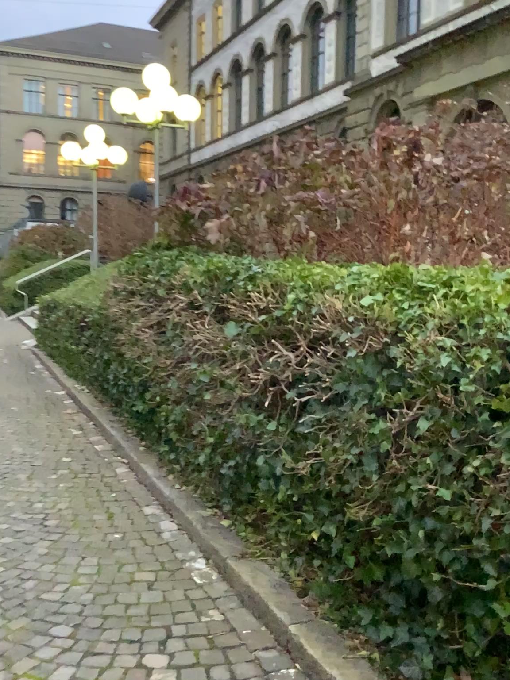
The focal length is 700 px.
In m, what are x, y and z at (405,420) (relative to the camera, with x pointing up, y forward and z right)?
(-0.28, 2.46, 0.53)

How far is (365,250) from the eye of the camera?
428cm

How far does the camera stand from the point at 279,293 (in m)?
3.65

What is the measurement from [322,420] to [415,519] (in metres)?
0.73

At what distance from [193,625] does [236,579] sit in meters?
0.41

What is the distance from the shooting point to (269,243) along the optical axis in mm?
4914

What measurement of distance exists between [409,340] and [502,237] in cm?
195

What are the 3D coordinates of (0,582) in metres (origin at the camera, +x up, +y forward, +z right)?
(-1.11, 3.32, -1.17)

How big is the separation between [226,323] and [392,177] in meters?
1.61

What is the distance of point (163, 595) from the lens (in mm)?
3183

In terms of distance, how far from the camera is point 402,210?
173 inches

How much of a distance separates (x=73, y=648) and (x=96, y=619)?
232 mm

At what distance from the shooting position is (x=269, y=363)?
343cm

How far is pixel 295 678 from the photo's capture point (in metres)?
2.52

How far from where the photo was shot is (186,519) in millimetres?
4021

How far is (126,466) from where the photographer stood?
16.5ft

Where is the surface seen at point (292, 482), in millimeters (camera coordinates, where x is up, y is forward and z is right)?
(-651, 3243, 173)

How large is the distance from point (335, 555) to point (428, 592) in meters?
0.61
